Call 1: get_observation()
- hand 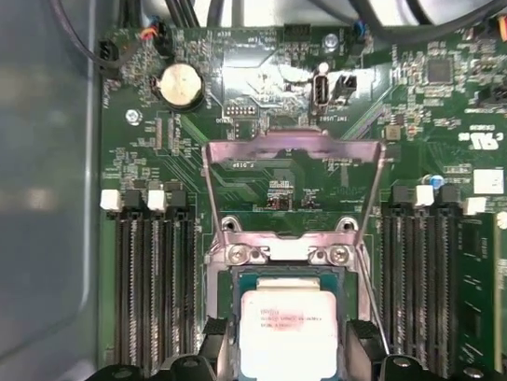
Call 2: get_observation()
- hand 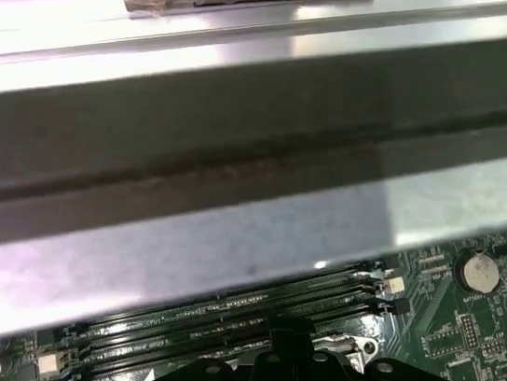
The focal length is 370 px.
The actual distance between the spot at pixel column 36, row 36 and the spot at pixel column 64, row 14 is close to 2 cm.
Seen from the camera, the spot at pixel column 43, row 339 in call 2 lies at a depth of 15 cm.
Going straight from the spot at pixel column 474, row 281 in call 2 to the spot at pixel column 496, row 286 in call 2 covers 2 cm.
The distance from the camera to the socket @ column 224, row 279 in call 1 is 17 cm.
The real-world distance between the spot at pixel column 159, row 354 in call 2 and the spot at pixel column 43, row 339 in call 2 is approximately 5 cm.
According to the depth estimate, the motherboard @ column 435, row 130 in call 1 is 17 cm from the camera.
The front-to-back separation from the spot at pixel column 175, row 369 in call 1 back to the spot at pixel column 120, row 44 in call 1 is 7 cm.
